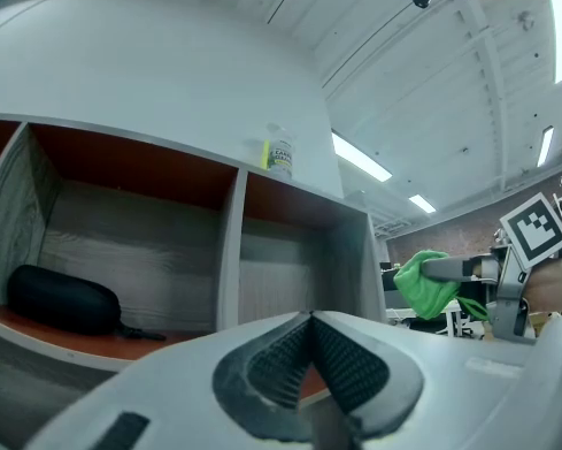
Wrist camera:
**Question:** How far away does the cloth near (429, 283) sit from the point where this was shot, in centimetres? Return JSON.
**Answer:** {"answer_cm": 18.3}

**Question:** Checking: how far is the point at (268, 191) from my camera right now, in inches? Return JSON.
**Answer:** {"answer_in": 10.1}

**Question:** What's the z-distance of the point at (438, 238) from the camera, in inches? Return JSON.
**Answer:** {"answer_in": 137.2}

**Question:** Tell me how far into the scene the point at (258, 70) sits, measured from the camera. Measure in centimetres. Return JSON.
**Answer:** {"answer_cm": 52.1}

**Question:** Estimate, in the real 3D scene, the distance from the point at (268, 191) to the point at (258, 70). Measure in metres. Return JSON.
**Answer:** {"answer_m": 0.584}

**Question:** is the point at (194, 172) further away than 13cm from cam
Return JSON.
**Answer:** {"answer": true}

